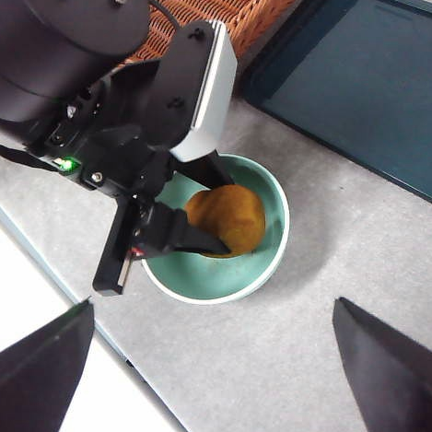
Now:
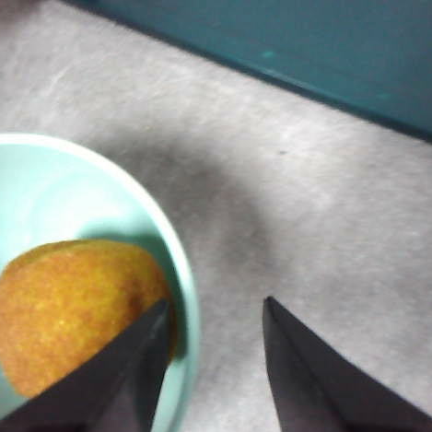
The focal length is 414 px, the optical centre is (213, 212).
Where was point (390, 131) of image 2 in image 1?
[397, 186]
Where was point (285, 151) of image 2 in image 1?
[342, 187]
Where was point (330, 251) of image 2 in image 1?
[355, 236]
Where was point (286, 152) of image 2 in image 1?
[343, 188]
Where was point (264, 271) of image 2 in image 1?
[321, 240]
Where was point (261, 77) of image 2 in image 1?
[338, 151]
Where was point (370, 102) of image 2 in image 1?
[388, 171]
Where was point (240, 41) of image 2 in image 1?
[331, 134]
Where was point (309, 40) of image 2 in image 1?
[365, 138]
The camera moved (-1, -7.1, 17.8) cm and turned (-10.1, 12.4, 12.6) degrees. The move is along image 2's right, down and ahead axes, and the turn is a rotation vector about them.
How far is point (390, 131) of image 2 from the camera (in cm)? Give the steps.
Same point in image 1: (397, 186)
Lens distortion: small
With the camera's turn undone = (397, 186) rotated by (10.1, -12.4, -12.6) degrees = (285, 87)
Shift in x = 285 - 390 = -105 px
Pixels from centre = 285 - 213 = 72 px
Depth = (focal length * move right - pixels from centre * move ahead) / shift = (414 * (-1) - 72 * 17.8) / (-105) = (-414 - 1281.6) / (-105) = -1695.6 / (-105) = 16.1 cm
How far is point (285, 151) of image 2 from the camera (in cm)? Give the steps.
Same point in image 1: (342, 187)
Lens distortion: small
With the camera's turn undone = (342, 187) rotated by (10.1, -12.4, -12.6) degrees = (235, 97)
Shift in y = 97 - 151 = -54 px
Pixels from centre = 97 - 212 = -115 px
Depth = (focal length * move down - pixels from centre * move ahead) / shift = (414 * (-7.1) - (-115) * 17.8) / (-54) = (-2939.4 - (-2047)) / (-54) = -892.4 / (-54) = 16.5 cm
